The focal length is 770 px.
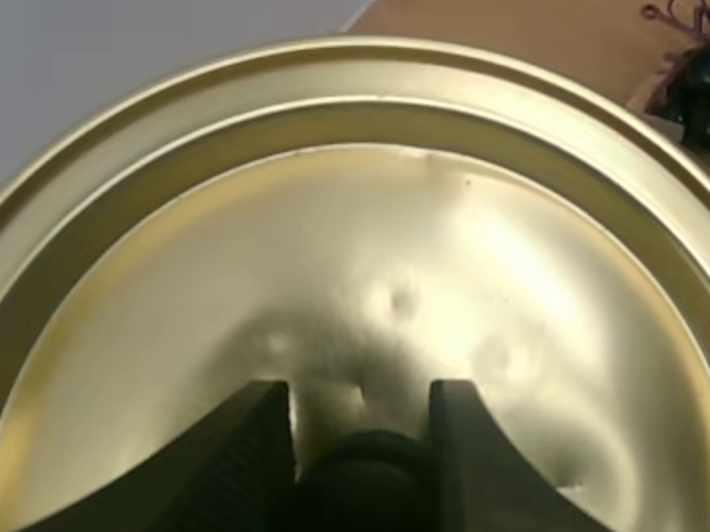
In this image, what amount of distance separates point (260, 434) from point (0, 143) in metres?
0.241

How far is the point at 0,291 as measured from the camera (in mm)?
143

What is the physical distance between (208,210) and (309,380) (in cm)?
3.7

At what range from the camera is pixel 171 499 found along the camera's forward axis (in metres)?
0.088

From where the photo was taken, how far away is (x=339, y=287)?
14.5 centimetres

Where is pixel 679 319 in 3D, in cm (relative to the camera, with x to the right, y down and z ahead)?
(5.9, 1.0, 13.4)

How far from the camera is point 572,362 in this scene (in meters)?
0.138

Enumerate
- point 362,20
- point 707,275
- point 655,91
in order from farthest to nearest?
point 362,20 → point 655,91 → point 707,275

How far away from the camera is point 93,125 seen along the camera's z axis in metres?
0.142

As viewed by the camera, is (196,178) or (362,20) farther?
(362,20)

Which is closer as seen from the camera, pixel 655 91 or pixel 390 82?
pixel 390 82

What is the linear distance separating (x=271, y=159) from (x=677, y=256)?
7.7cm

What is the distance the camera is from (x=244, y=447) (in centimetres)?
10.8

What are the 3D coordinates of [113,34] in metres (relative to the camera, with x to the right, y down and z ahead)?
(-0.095, -0.092, 0.310)

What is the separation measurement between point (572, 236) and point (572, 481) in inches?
1.73

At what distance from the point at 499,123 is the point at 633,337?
0.046 metres

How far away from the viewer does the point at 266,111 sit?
0.142m

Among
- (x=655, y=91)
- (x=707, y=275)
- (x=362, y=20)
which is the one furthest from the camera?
(x=362, y=20)

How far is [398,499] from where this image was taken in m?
0.117

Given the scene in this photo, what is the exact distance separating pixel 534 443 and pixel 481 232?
3.9 cm

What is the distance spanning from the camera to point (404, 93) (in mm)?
138

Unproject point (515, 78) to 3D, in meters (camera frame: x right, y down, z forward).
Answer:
(0.029, -0.034, 0.135)
